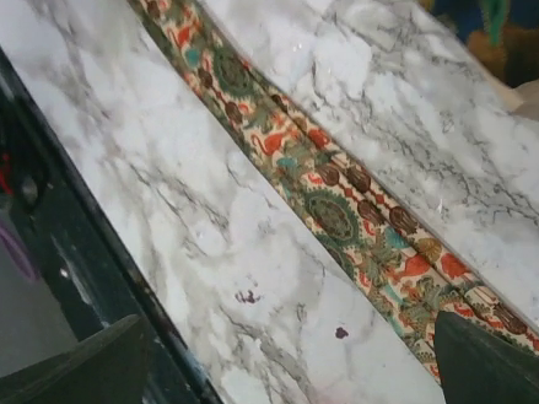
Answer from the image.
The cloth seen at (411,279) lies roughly 13cm from the fingertips.
